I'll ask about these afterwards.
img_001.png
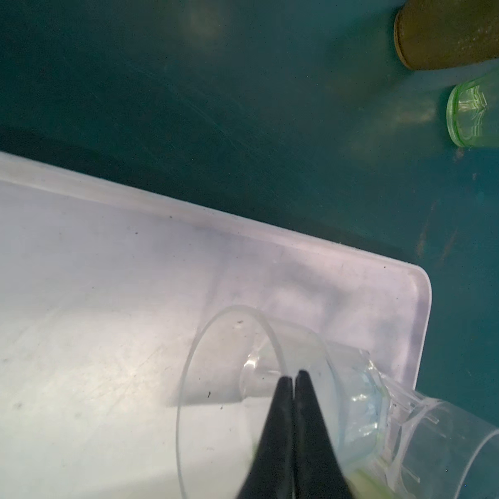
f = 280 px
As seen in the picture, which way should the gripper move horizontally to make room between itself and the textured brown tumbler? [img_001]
Left
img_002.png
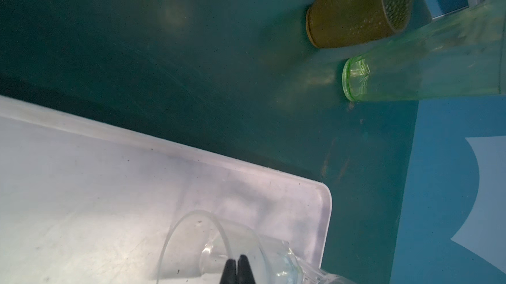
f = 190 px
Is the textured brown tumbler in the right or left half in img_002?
Right
